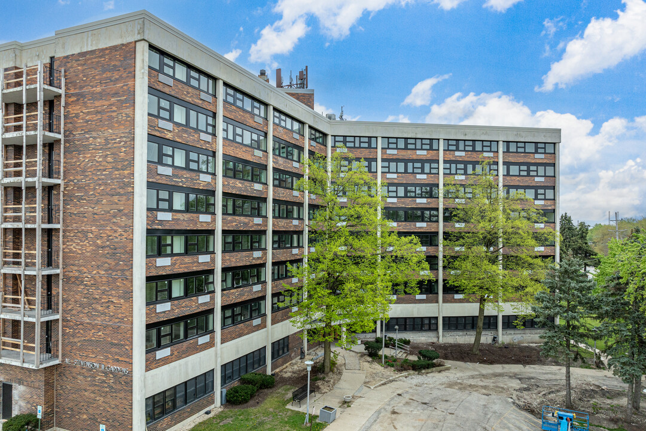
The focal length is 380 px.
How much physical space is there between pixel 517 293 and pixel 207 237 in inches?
940

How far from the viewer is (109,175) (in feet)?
55.4

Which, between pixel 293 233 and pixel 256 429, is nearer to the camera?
pixel 256 429

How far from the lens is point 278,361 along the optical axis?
2678cm

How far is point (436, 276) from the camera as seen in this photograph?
35.1m

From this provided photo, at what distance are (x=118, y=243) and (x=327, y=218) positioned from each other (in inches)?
466

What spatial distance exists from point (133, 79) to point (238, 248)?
10738 millimetres

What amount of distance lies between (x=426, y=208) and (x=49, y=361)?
29.2 m

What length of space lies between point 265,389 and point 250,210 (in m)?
10.9

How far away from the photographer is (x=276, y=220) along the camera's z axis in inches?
1048

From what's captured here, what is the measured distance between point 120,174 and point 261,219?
9.87 metres

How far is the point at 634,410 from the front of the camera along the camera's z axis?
69.6 ft

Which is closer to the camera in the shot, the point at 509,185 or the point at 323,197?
the point at 323,197

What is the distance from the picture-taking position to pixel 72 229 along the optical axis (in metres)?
17.7

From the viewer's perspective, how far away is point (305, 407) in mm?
20578

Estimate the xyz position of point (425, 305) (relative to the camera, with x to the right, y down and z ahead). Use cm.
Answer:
(937, 822, 3491)

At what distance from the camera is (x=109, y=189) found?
16859mm

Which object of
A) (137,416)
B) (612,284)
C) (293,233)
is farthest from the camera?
(293,233)

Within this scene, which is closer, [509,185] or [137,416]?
[137,416]

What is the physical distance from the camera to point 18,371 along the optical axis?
1802 cm

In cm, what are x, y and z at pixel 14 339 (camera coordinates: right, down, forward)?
(-1476, 590, 1827)

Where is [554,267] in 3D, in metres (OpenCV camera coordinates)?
(13.28, 2.97, 21.97)

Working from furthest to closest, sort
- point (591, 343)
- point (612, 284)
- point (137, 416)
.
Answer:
point (591, 343)
point (612, 284)
point (137, 416)
